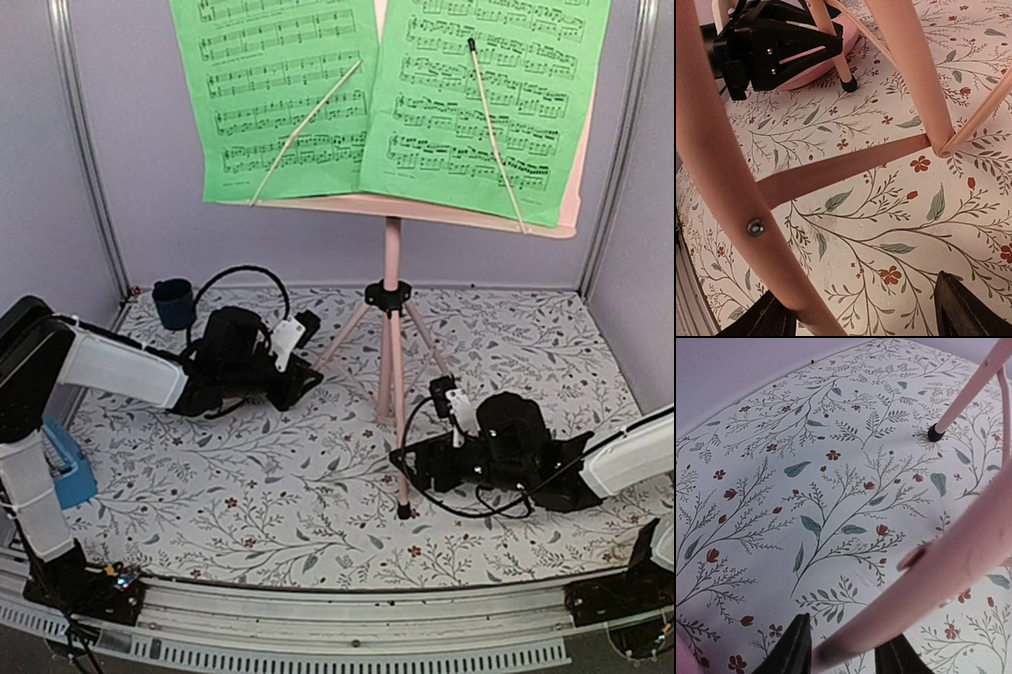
Query: find the forward offset of the round pink disc seen at (821, 70) from the fingertips along the tool axis
No need to be exact.
Result: ~303 millimeters
Query: how much left or right till im lined up with the round pink disc seen at (821, 70)
No need to be exact.
Result: Left by 62 millimeters
Query: Need the vertical delta between the gripper's pointing axis and the leg seen at (714, 154) in end-effector coordinates. No need to be exact.
Result: Up by 71 millimeters
Query: Left or right: which way must the jaws travel to line up with the leg seen at (714, 154)?
Result: Left
